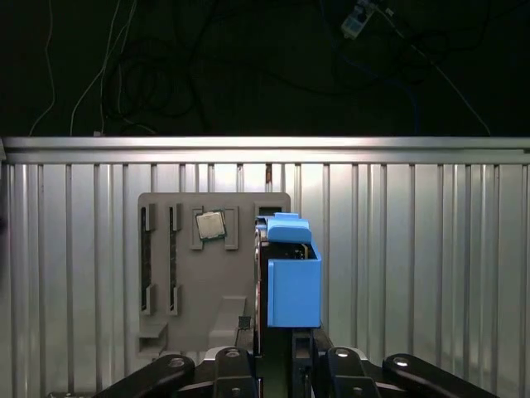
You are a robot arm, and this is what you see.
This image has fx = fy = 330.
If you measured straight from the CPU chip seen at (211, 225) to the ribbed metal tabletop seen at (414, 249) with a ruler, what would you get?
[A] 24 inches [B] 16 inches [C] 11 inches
[C] 11 inches

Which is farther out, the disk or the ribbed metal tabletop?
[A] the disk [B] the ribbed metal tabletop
[B] the ribbed metal tabletop

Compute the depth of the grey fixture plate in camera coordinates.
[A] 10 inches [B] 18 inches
[B] 18 inches

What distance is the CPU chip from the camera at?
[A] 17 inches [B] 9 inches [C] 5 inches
[A] 17 inches

